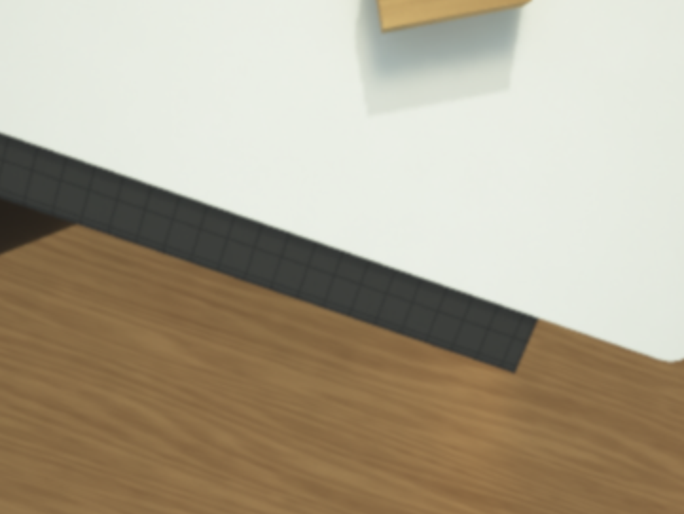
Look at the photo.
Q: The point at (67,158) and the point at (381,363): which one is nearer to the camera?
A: point at (67,158)
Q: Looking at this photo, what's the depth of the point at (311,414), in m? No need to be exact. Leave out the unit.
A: 1.21
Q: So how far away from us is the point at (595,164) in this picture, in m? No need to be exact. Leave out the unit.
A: 0.25
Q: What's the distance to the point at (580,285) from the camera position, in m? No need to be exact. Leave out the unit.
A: 0.26
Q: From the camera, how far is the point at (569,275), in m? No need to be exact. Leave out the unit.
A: 0.26
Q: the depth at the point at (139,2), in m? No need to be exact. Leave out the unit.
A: 0.24
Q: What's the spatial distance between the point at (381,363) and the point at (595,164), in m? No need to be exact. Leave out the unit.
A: 0.97
